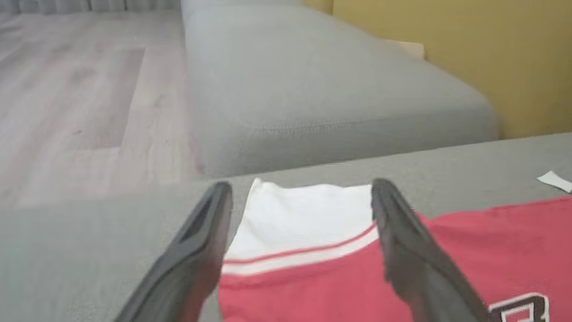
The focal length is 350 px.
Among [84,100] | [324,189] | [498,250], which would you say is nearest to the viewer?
[498,250]

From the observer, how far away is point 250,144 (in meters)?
0.566

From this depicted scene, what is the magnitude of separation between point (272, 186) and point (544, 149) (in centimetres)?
36.7

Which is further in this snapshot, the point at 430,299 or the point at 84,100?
the point at 84,100

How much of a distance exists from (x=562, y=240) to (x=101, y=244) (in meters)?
0.376

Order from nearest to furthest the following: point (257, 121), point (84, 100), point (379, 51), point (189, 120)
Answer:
point (257, 121) < point (379, 51) < point (189, 120) < point (84, 100)

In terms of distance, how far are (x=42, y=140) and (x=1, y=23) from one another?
7.456 feet

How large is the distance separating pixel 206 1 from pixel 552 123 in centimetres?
134.8

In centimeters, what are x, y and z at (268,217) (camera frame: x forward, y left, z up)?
(30.5, 1.5, -4.8)

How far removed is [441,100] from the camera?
0.660 metres

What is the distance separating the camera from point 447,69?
0.879 metres

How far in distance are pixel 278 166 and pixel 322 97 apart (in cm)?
15.4

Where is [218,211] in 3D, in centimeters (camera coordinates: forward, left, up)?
(9.5, 1.8, -1.3)

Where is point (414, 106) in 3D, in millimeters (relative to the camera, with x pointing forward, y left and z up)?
(637, -235, 101)

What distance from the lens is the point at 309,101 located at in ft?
2.009

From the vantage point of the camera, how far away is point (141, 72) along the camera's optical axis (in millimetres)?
1792

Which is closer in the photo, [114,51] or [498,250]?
[498,250]

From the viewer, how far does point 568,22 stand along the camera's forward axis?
1.929 ft

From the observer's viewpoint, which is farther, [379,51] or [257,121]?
[379,51]

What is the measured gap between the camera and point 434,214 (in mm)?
313

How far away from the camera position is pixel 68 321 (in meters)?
0.226

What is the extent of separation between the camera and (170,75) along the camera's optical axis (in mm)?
1748

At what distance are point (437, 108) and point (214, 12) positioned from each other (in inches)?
37.02
